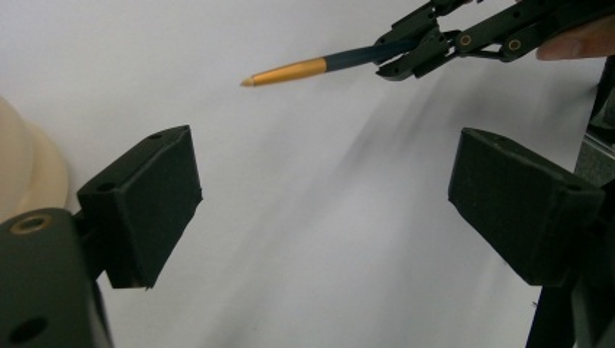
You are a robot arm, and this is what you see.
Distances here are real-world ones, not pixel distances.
Between pixel (157, 225) and pixel (171, 311), what's the distance? Reply in plain English.

In the real scene, pixel (157, 225) and pixel (171, 311) are separated by 0.121 m, point to point.

Estimate the real-world distance between pixel (450, 74) and pixel (318, 125). Reply in plain English.

In the real scene, pixel (450, 74) and pixel (318, 125) are separated by 0.141 m, point to point.

Estimate the real-world distance between pixel (517, 237) and pixel (242, 160). Reply in plain English.

The segment joining pixel (517, 237) and pixel (242, 160) has a length of 0.172 m.

nearer the camera? pixel (157, 225) or pixel (389, 306)
Reply in plain English.

When pixel (157, 225) and pixel (389, 306) are compared by distance to the camera, the closer is pixel (157, 225).

Please tell me the depth of pixel (171, 311) as seen from the camera. Reply in plain English.

Pixel (171, 311) has a depth from the camera of 0.174 m.

depth check: pixel (242, 160) vs pixel (450, 74), which is farther
Reply in plain English.

Out of pixel (242, 160) and pixel (450, 74), the one further from the camera is pixel (450, 74).

